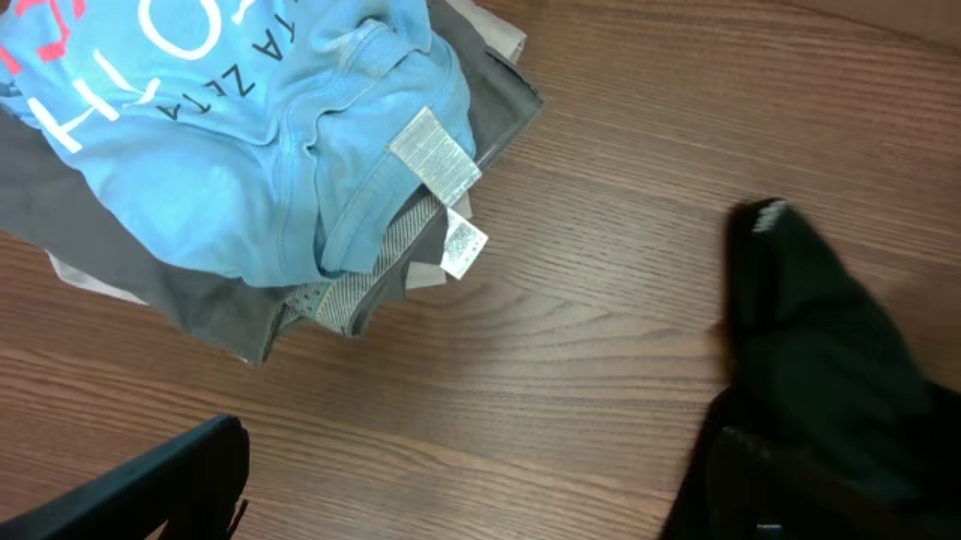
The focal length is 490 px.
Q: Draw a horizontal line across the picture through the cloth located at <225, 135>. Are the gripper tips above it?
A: no
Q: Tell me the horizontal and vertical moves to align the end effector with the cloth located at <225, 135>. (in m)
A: 0.131 to the left and 0.025 up
